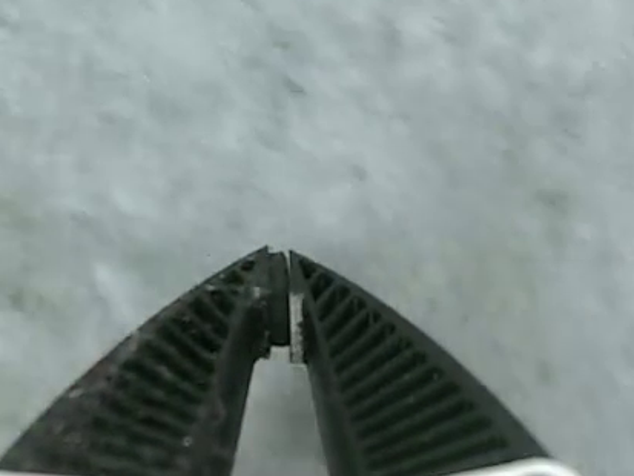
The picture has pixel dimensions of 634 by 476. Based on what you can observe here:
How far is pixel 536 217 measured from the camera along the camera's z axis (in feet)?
0.631

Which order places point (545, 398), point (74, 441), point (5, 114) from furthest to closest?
point (545, 398) → point (5, 114) → point (74, 441)

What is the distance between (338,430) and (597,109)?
14.5cm

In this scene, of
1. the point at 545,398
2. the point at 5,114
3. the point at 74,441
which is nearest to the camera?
the point at 74,441

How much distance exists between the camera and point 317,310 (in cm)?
11.7

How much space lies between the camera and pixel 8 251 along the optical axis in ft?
0.490

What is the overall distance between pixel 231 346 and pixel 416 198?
0.087m

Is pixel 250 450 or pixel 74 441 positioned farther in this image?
pixel 250 450

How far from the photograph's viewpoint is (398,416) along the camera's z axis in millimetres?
95

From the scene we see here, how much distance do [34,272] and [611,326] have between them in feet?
0.494

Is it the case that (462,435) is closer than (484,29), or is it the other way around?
(462,435)

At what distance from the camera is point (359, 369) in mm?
104

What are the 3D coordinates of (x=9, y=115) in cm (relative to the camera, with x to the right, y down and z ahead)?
(-6.7, -2.7, 15.1)

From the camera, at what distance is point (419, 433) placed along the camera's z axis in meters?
0.092

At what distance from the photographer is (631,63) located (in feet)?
0.672

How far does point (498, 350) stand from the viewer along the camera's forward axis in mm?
185

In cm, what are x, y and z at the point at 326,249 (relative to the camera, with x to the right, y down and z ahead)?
(0.2, 0.3, 17.1)

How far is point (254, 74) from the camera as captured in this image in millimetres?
169

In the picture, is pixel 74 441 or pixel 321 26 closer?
pixel 74 441

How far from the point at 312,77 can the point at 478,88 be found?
4.8 cm

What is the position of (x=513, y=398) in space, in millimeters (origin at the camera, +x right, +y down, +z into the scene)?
(51, 42, 185)

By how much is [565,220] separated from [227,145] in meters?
0.098

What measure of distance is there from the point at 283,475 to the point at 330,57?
10.1 centimetres
